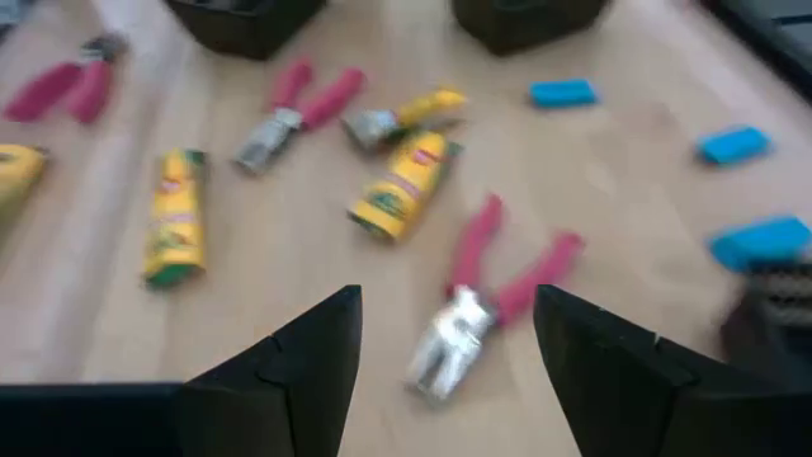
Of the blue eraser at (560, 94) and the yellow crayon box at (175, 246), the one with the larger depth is the blue eraser.
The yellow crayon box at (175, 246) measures 0.032m across.
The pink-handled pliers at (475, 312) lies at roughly 0.226m from the camera.
